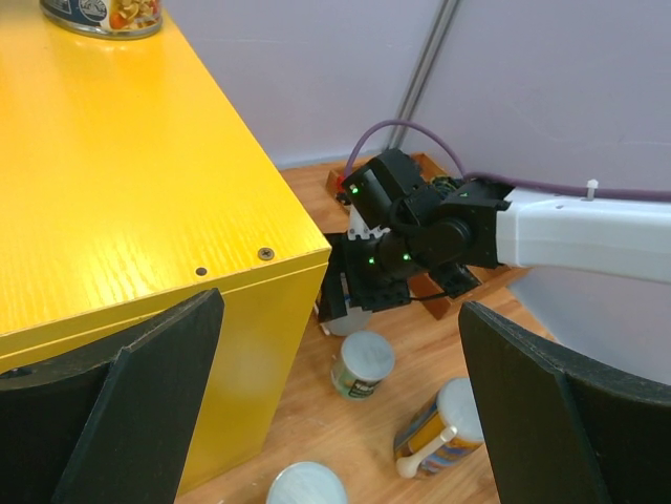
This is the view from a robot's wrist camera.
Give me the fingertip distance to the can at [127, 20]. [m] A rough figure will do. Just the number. 0.29
